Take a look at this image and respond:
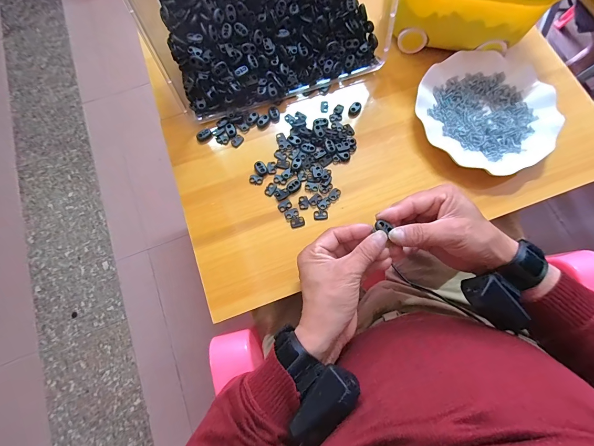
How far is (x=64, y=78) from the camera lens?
1103 mm

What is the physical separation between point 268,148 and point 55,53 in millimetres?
1284

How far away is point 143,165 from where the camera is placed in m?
0.99

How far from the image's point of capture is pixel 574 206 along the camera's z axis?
91.2 cm

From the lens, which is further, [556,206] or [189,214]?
[556,206]

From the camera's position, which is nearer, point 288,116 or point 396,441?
point 396,441

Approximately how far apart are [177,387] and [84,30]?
4.177 ft

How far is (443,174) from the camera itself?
1.295ft

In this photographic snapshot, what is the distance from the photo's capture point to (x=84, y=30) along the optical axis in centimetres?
108.1

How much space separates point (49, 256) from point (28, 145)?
0.43 m

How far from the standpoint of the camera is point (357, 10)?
408 millimetres

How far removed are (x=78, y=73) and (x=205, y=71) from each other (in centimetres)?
105.9

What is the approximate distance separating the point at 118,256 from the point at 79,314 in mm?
190

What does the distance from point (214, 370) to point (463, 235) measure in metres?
0.30

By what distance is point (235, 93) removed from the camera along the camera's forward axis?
407 millimetres

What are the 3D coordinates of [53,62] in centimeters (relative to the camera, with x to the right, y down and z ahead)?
(-93.7, -61.8, 112.7)

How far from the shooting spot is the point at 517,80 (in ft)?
1.36

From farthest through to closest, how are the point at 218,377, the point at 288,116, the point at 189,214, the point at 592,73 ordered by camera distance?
the point at 592,73 → the point at 288,116 → the point at 189,214 → the point at 218,377

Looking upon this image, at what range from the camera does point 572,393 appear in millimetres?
240

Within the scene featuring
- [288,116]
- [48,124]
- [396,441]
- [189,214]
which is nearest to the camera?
[396,441]

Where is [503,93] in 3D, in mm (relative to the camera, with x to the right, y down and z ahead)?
(294, -184, 416)

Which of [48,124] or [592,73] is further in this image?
[48,124]

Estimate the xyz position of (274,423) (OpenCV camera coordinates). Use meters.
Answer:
(-0.020, 0.181, 0.265)
